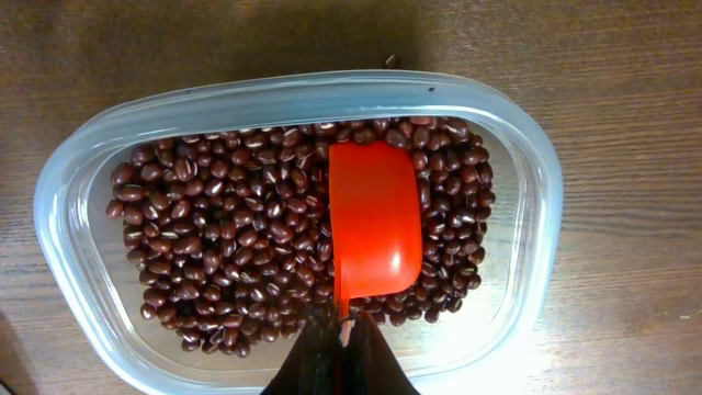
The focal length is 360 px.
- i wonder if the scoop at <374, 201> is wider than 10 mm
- yes
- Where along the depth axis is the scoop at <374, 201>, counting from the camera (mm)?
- approx. 114 mm
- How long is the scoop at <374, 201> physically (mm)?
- approx. 51 mm
